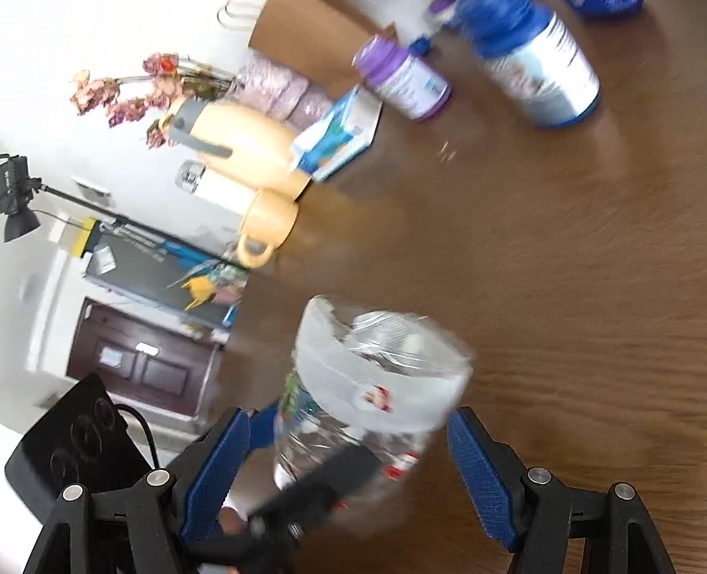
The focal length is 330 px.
* **range to point (238, 336):** 584 millimeters
* **est. distance point (425, 402) to point (95, 335):** 4265 millimeters
* **farthest of point (95, 335) and point (425, 402):** point (95, 335)
* **point (212, 63)-point (564, 522) closer to camera:** point (564, 522)
* **distance camera to point (232, 177):** 573 millimeters
* **point (212, 63) distance from point (564, 522):** 761 millimeters
* **camera range to point (599, 204):** 134 millimeters
